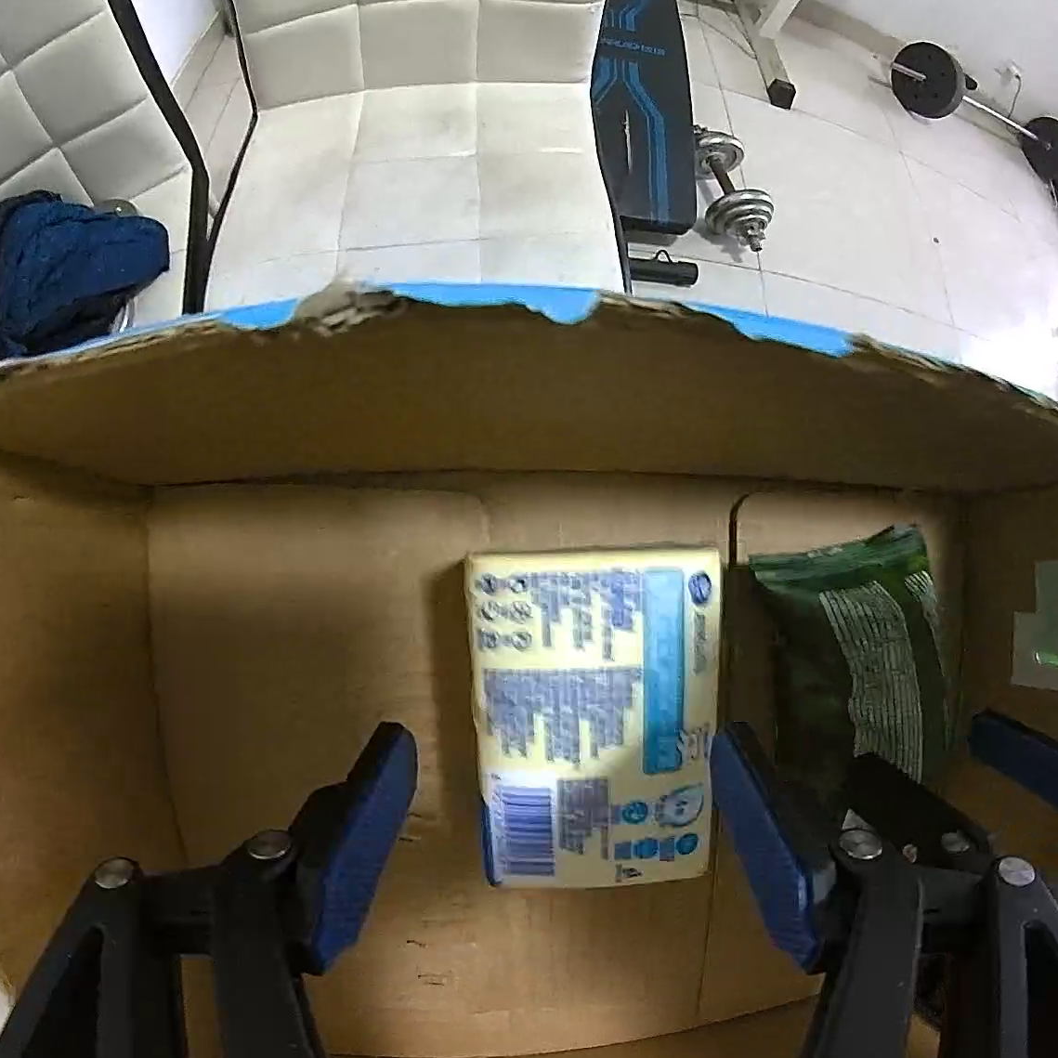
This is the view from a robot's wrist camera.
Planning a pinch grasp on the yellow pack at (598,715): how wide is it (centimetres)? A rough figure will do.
6
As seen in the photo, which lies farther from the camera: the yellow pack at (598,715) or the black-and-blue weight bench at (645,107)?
black-and-blue weight bench
